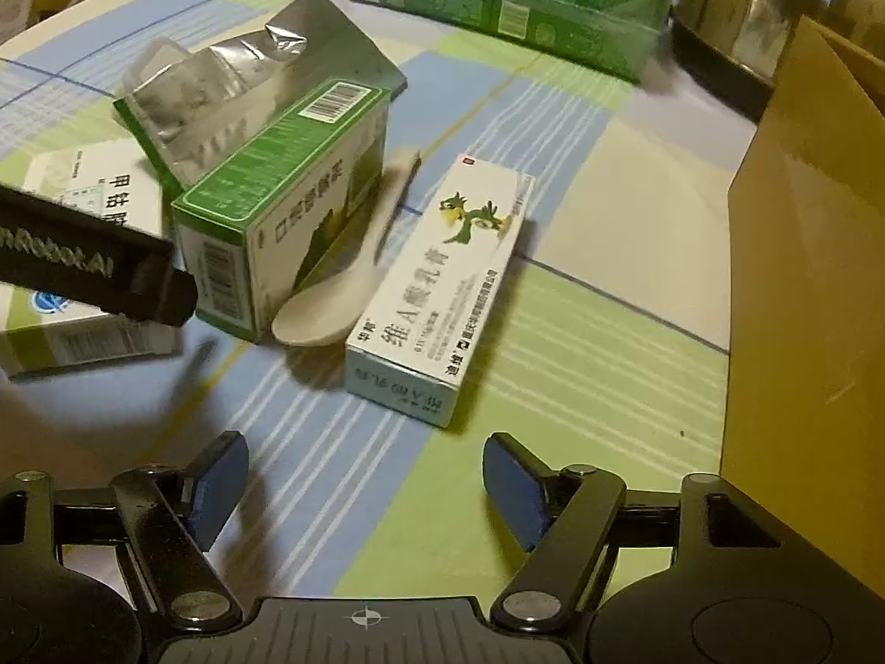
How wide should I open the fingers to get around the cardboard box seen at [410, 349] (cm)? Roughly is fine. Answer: Something like 4 cm.
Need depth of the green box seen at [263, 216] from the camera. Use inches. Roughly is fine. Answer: Maybe 7 in.
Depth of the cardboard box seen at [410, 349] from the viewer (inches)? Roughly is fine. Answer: It's about 7 in away.
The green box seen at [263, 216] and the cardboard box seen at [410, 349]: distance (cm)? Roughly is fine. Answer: roughly 6 cm
